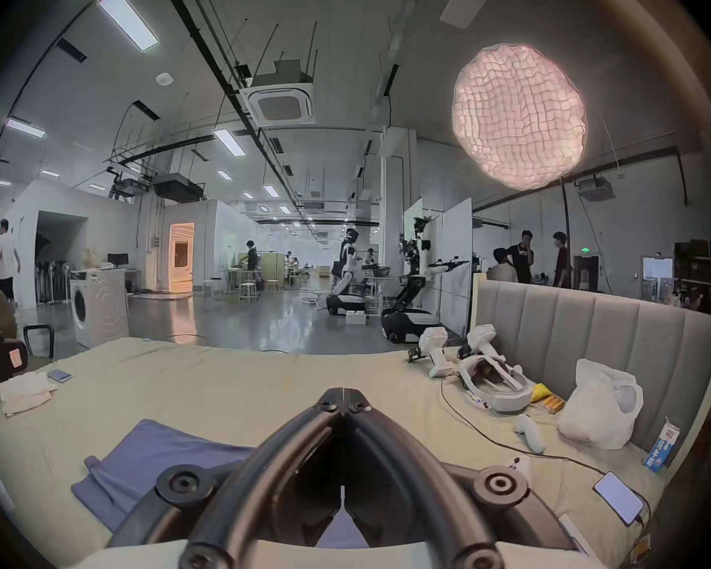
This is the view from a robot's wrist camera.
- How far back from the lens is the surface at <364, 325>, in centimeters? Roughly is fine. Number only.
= 344
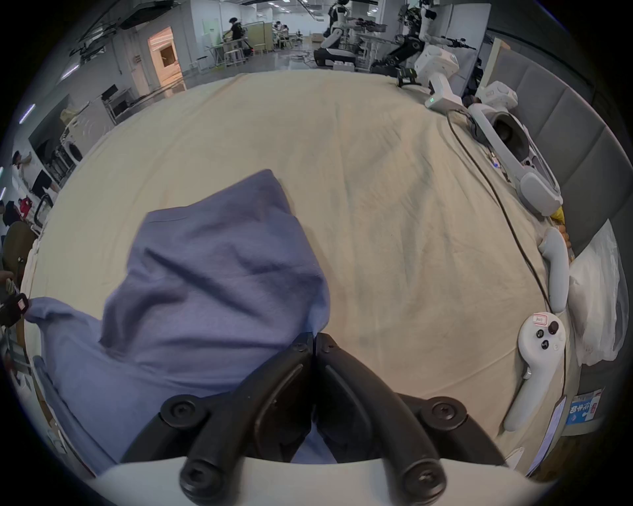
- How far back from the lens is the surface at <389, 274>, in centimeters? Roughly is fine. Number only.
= 13
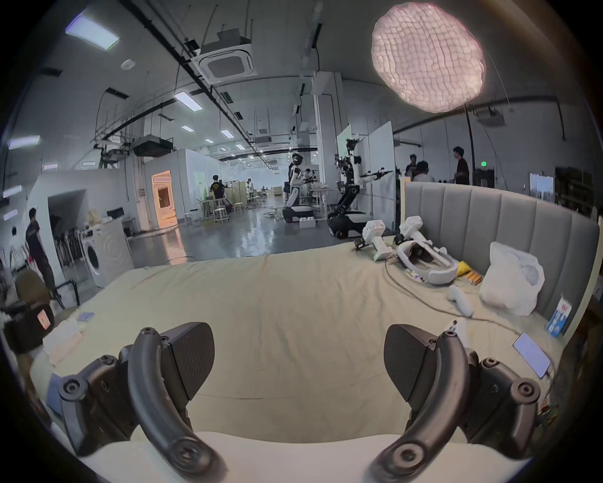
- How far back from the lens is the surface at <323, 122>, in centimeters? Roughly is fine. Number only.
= 493
